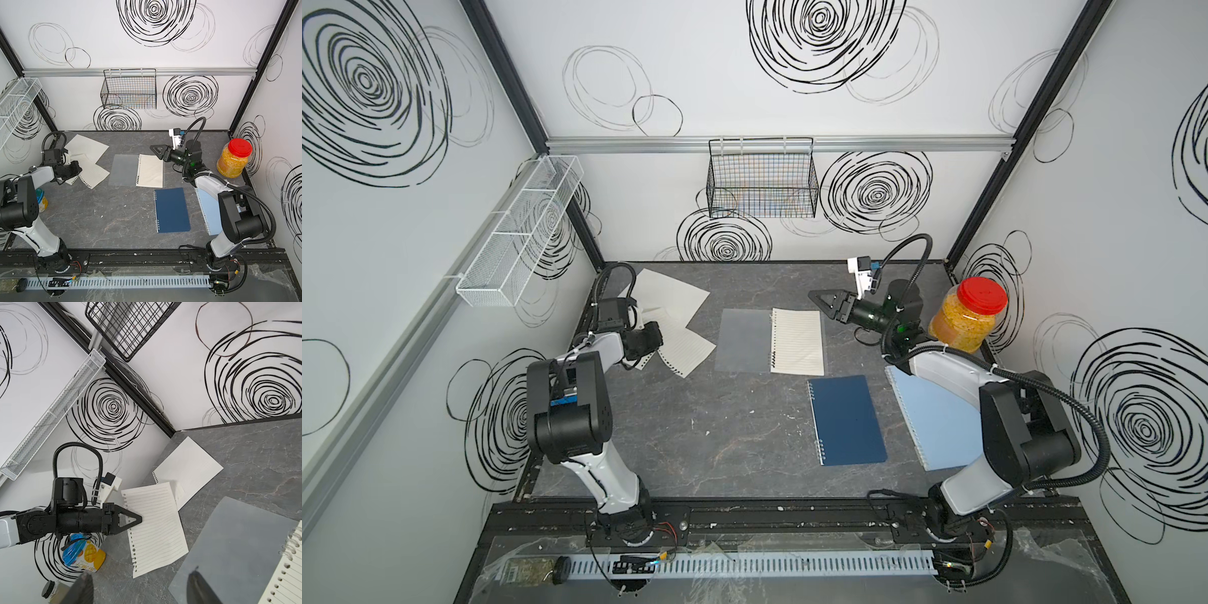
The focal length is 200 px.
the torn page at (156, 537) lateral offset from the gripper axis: right: 4.0 cm
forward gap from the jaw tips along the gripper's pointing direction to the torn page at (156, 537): 31.4 cm
